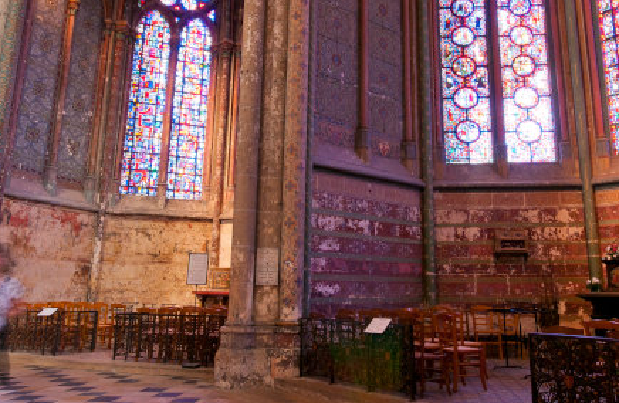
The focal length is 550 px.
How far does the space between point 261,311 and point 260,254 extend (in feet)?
2.72

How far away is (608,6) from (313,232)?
29.9ft

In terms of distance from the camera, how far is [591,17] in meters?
12.4

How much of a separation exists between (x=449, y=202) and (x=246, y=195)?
6067 mm

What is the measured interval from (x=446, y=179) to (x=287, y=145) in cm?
580

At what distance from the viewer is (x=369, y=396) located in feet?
20.7

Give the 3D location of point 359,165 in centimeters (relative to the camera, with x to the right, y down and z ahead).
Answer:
(106, -76, 1114)

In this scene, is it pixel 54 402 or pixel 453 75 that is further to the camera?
pixel 453 75

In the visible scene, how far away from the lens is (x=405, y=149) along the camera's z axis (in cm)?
1284

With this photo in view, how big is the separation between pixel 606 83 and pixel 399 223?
5.93m

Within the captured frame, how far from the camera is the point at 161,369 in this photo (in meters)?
9.49

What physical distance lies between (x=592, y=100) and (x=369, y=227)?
244 inches

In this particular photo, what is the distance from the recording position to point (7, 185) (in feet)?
45.6

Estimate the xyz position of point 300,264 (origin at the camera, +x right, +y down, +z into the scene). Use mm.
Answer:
(-109, 938, 8567)

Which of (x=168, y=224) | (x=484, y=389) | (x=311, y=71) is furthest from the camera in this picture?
(x=168, y=224)

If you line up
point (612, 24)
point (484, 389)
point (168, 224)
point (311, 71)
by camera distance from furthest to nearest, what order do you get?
point (168, 224) > point (612, 24) > point (311, 71) > point (484, 389)

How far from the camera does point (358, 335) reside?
7036 millimetres

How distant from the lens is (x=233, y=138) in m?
18.4

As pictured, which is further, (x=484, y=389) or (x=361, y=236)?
(x=361, y=236)

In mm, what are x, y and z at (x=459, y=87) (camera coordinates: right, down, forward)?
(3856, -2940, 13620)

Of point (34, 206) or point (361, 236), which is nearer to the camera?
point (361, 236)

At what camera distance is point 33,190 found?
15.0 metres

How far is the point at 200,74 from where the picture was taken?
19146 mm
